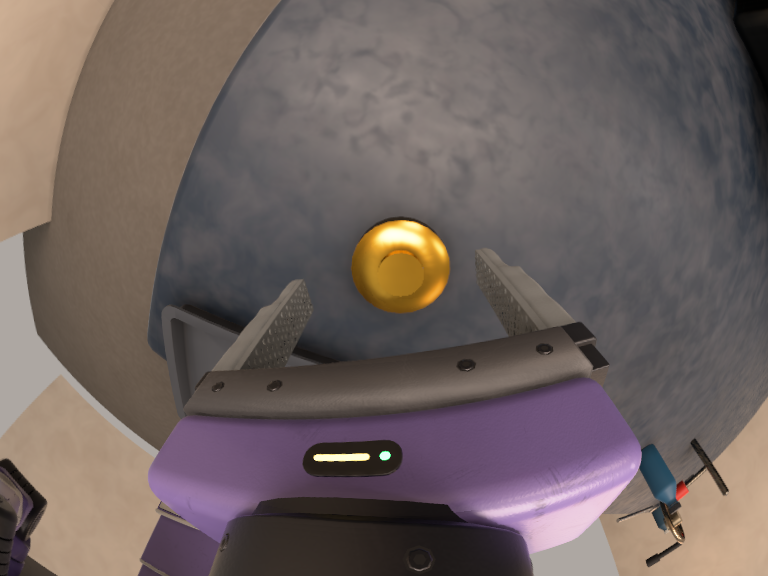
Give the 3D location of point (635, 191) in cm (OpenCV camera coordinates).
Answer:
(28.5, -10.9, 23.0)

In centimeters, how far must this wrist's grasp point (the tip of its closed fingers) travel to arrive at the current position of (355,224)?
10.3

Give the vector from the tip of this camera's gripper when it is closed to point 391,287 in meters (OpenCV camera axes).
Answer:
(0.002, 0.004, 0.068)

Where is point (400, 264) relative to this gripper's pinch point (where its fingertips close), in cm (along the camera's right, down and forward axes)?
(1.0, -1.6, 5.9)

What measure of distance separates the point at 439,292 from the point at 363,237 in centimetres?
8.6

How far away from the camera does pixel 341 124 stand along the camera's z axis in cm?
22.9

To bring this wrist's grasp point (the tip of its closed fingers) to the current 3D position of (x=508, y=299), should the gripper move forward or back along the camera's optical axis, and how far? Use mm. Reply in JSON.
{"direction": "back", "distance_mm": 67}

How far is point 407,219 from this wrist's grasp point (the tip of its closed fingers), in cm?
8.8

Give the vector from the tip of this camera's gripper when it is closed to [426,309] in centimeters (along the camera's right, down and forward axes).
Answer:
(4.0, 2.7, 11.4)

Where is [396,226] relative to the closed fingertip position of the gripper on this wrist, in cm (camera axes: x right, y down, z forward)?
(0.6, -4.8, 5.8)

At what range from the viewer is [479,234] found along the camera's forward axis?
265 millimetres

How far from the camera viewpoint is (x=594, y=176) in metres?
0.230

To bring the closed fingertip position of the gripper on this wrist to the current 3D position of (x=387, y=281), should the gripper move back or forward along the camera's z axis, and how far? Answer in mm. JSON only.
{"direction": "forward", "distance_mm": 66}

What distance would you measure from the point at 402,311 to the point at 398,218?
8.8 cm

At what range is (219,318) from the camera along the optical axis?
310mm

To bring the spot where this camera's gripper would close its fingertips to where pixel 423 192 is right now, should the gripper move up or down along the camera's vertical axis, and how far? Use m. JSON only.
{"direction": "up", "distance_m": 0.082}

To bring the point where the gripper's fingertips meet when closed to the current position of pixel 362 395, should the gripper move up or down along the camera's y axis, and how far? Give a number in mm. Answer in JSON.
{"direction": "down", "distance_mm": 29}

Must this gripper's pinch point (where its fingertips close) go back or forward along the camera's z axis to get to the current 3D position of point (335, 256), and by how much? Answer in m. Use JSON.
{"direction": "forward", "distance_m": 0.095}

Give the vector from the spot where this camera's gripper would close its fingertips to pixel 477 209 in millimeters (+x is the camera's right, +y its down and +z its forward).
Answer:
(83, -69, 70)

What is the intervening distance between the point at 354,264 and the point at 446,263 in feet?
0.270
